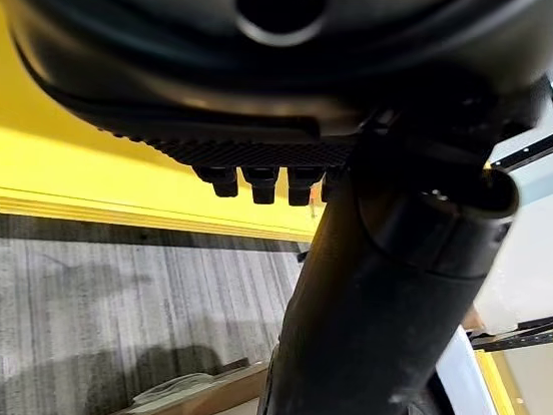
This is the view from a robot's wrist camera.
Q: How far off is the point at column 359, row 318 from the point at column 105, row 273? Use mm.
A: approx. 582 mm
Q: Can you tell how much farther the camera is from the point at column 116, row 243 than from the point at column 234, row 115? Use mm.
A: approx. 525 mm
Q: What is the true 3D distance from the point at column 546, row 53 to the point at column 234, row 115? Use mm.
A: approx. 57 mm
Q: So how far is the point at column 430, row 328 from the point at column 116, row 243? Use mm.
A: approx. 619 mm
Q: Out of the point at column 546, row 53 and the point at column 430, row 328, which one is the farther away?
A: the point at column 430, row 328
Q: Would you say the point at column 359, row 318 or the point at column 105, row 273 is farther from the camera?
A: the point at column 105, row 273
